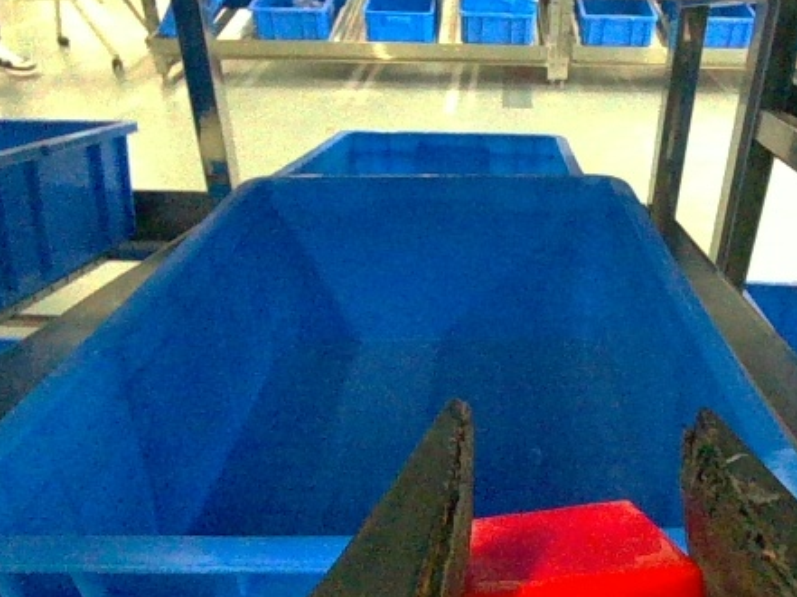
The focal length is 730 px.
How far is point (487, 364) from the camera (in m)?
0.660
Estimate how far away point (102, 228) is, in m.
1.019
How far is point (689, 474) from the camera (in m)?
0.094
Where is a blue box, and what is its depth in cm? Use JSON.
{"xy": [358, 152], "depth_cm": 103.6}
